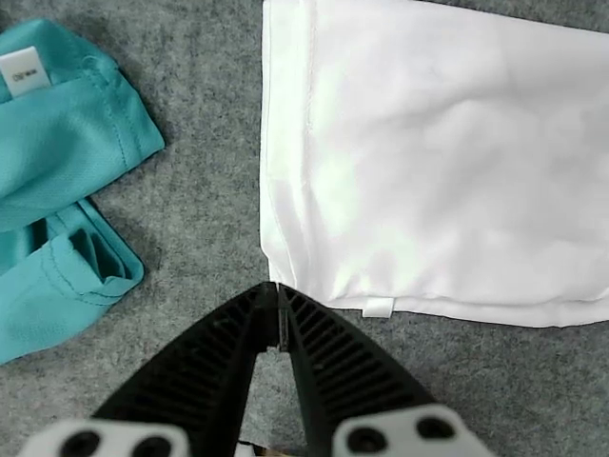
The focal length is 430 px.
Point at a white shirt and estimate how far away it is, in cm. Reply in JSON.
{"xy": [428, 162], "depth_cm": 20.4}
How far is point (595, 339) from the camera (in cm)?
22.8
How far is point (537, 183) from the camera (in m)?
0.208
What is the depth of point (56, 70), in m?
0.169
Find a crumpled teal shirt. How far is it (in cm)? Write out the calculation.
Pixel: (67, 182)
Edges: (82, 38), (82, 329)
Apparent span = 329 - 38 = 291 px
Physical span: about 13.1 cm
Depth = focal length * physical span / apparent span = 430 * 13.1 / 291 = 19.4 cm
